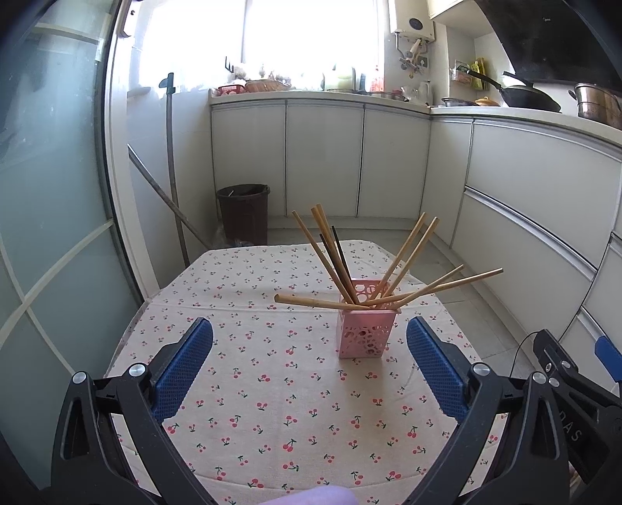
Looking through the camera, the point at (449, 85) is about 1.132 m away.
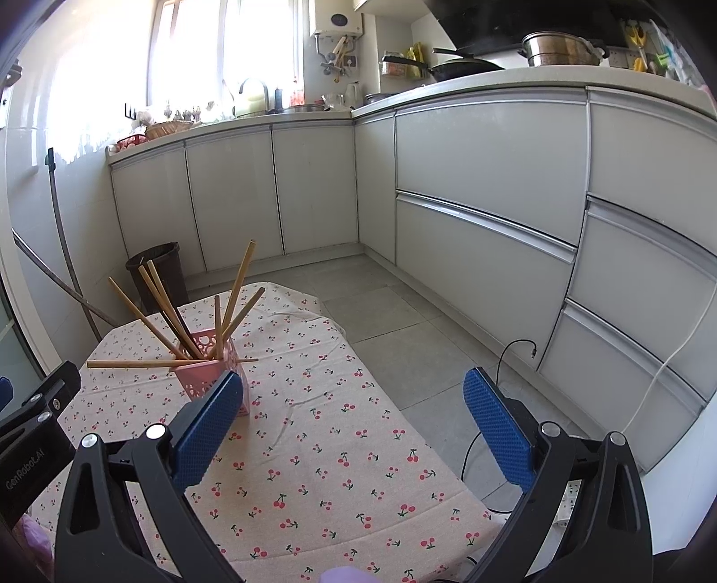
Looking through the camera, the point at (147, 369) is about 0.385 m away.
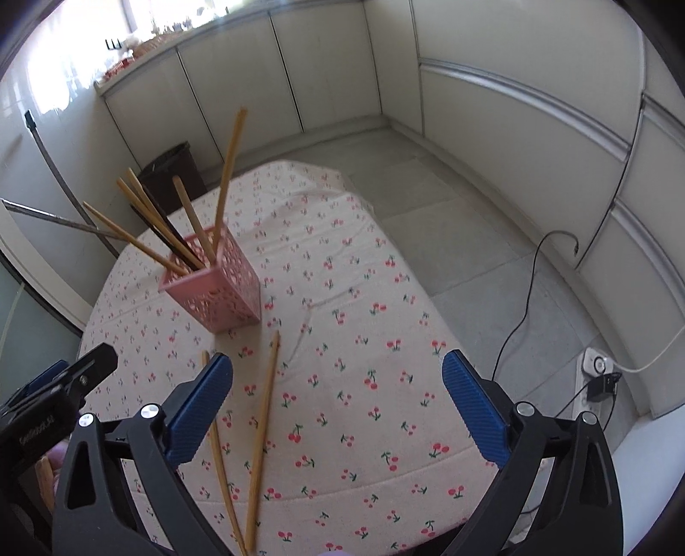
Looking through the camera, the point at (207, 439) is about 0.214 m away.
